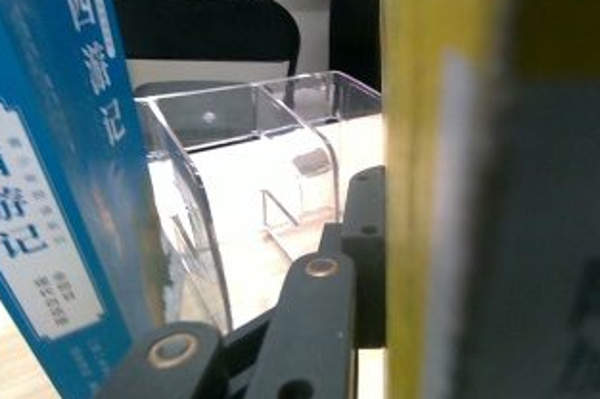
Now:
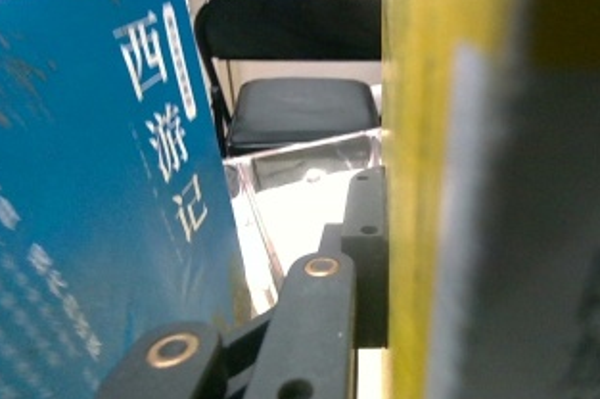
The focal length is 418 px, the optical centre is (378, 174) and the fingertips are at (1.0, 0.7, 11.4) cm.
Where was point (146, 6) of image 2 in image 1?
out of view
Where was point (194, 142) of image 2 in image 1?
[114, 74]
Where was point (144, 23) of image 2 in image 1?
out of view
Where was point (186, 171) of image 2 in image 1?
[109, 93]
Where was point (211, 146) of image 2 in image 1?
[126, 83]
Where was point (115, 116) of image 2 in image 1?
[63, 35]
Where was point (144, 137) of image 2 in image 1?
[81, 57]
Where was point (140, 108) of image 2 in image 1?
[78, 36]
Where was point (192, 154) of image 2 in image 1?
[113, 82]
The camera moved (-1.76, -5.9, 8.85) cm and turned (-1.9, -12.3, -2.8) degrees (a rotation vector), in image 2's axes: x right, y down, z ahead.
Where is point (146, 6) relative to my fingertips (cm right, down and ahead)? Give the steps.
In image 1: out of view, so can't triangulate
Depth ≈ 14.1 cm
Right of the camera = (x - centre x) · depth / focal length = (146 - 378) · 14.1 / 418 = -7.8 cm
Down from the camera = (y - centre y) · depth / focal length = (6 - 174) · 14.1 / 418 = -5.7 cm
Offset = (right, down, depth) - fingertips = (-7.8, -5.7, 14.1) - (1.0, 0.7, 11.4) = (-8.8, -6.4, 2.7) cm
Between the fingers? no
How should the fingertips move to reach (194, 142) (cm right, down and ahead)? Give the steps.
In image 1: (114, 74)
Lens distortion: small
Without the rotation = (114, 74) rotated by (1.9, 12.3, 2.8) degrees = (229, 60)
Shift in y = 60 - 142 = -82 px
Pixels from centre = 60 - 174 = -114 px
Depth = (focal length · move down - pixels from centre · move ahead) / shift = (418 · (-5.9) - (-114) · 8.85) / (-82) = (-2466.2 - (-1008.9)) / (-82) = -1457.3 / (-82) = 17.8 cm
Right of the camera = (x - centre x) · depth / focal length = (194 - 378) · 17.8 / 418 = -7.8 cm
Down from the camera = (y - centre y) · depth / focal length = (142 - 174) · 17.8 / 418 = -1.4 cm
Offset = (right, down, depth) - fingertips = (-7.8, -1.4, 17.8) - (1.0, 0.7, 11.4) = (-8.8, -2.1, 6.4) cm
Between the fingers? no
